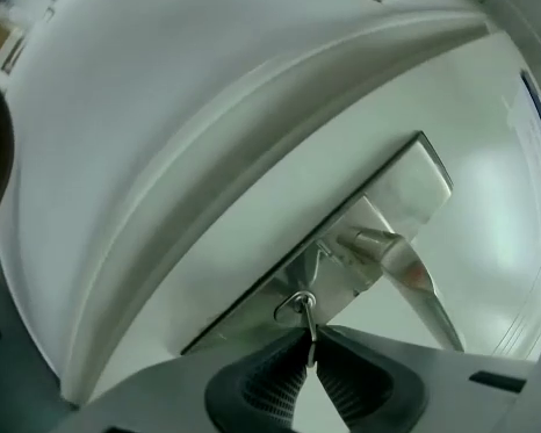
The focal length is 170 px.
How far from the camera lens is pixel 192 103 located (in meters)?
0.21

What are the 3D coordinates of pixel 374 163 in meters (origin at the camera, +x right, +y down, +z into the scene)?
(0.084, -0.047, 0.129)

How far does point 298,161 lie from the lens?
0.443 feet

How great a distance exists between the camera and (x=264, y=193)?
0.444 ft

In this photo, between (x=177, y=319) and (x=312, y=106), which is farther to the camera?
(x=312, y=106)

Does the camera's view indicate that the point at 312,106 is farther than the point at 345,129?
Yes

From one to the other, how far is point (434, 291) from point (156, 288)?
8.25 inches

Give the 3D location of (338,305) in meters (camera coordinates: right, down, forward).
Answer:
(0.054, 0.074, 0.125)

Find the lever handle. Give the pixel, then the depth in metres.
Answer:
(412,266), 0.071 metres

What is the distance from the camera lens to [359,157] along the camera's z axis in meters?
0.13

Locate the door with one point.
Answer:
(272, 208)

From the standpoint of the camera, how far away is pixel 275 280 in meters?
0.13

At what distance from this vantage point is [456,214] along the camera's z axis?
0.13 metres

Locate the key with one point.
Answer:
(310, 354)

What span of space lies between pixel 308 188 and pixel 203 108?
0.546 feet

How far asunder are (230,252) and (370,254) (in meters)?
0.10

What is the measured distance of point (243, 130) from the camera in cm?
18.3

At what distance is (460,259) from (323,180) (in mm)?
191

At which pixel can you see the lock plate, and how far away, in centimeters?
(324, 284), 12.4 centimeters

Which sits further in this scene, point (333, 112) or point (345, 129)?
point (333, 112)

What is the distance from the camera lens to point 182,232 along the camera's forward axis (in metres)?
0.19
